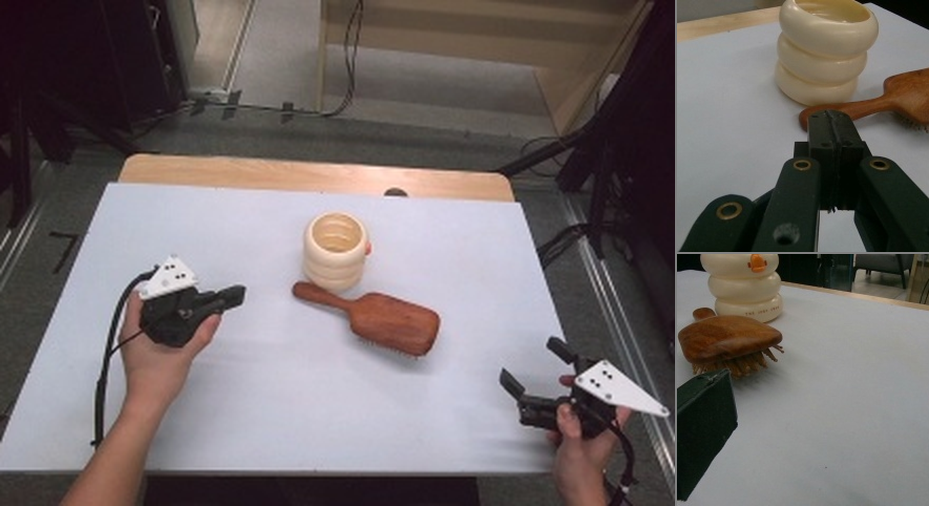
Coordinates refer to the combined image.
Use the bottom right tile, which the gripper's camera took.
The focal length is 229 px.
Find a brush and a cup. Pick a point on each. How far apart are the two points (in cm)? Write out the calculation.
Brush: at (731, 340), depth ≈ 18.7 cm
Cup: at (745, 287), depth ≈ 30.3 cm
Gap in the image plane ≈ 9.7 cm
Depth gap = 30.3 - 18.7 = 11.6 cm
Total distance = √(gap in the image plane² + depth gap²) = √(9.7² + 11.6²) = 15.1 cm
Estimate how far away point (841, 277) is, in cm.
220.6
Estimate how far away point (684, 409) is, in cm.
6.0
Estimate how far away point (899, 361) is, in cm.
25.8
